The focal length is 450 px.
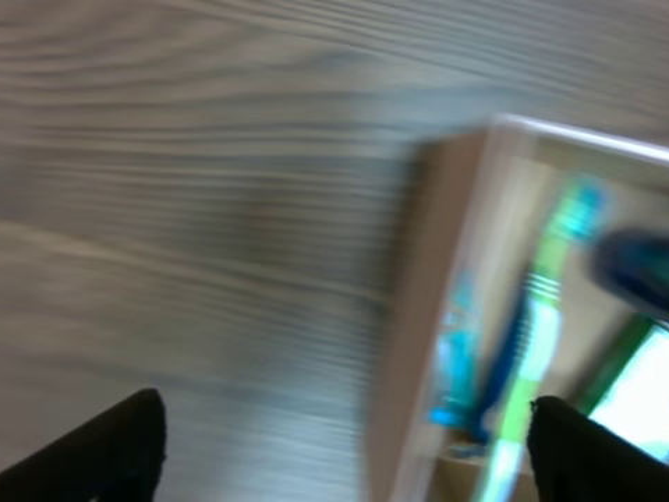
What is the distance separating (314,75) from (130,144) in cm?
10.0

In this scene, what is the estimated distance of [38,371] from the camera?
26.0 cm

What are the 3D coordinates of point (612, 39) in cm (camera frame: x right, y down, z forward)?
(14.0, -10.7, 22.1)

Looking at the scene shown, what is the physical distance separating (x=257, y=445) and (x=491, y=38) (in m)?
0.257

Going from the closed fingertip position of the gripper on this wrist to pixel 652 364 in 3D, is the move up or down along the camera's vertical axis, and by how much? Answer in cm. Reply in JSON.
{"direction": "down", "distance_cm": 2.4}

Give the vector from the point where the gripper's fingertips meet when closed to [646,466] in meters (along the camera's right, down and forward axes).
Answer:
(0.042, -0.003, -0.032)

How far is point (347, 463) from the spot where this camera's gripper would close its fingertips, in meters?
0.197

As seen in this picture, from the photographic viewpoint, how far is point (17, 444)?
0.269 m

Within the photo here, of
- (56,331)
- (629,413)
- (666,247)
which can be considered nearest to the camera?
(666,247)

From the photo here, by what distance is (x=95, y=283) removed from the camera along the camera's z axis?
25.0cm

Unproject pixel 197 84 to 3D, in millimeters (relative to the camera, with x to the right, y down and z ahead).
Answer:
(-68, -83, 229)

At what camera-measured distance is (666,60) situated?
222 millimetres

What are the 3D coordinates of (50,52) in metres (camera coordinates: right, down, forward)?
(-0.140, -0.098, 0.227)

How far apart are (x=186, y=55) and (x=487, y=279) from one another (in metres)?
0.194

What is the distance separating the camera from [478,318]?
0.249 meters

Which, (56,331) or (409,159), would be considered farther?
(56,331)

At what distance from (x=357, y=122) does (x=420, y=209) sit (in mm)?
56

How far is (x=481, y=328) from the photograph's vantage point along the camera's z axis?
25.0 cm

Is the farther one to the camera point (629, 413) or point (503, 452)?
point (503, 452)

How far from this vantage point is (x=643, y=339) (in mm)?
229

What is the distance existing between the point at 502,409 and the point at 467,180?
0.140 m

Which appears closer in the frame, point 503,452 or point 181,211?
point 181,211

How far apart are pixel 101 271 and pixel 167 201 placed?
0.177ft

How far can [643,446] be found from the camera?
233 mm

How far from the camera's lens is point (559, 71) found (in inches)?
8.85

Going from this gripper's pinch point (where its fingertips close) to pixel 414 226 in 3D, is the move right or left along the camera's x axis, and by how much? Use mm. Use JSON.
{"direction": "right", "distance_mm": 40}

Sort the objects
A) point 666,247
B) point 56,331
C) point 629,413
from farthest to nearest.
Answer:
point 56,331
point 629,413
point 666,247
